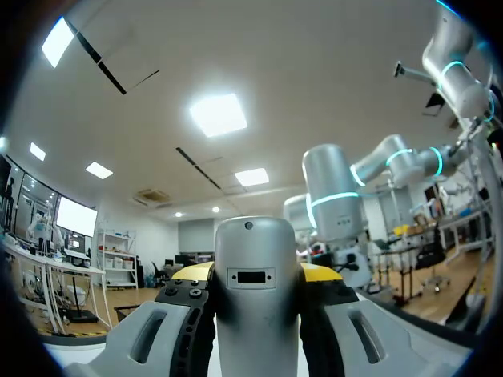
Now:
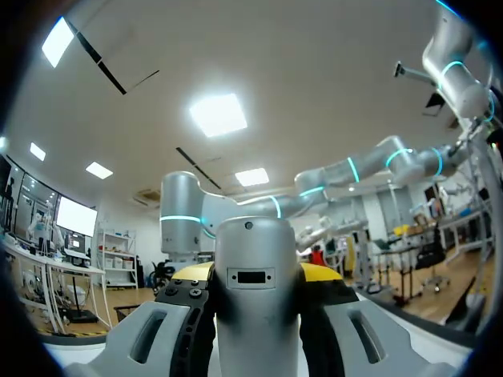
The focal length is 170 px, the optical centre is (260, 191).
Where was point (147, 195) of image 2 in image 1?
[147, 195]
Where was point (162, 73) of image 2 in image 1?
[162, 73]
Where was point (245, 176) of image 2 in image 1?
[245, 176]
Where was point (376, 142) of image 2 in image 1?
[377, 143]
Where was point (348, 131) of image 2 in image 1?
[347, 131]
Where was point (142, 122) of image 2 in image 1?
[142, 122]
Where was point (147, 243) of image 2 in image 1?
[147, 243]
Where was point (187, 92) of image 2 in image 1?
[187, 92]
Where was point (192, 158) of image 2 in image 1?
[192, 158]
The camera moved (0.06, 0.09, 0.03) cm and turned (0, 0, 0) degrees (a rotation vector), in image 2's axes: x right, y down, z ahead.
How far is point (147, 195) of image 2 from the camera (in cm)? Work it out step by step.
In image 1: (147, 195)
Lens distortion: too large to triangulate
Depth by eye ~ 373.1 cm
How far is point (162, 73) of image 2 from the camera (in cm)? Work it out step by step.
In image 1: (162, 73)
Lens distortion: too large to triangulate
Depth by eye ~ 121.4 cm
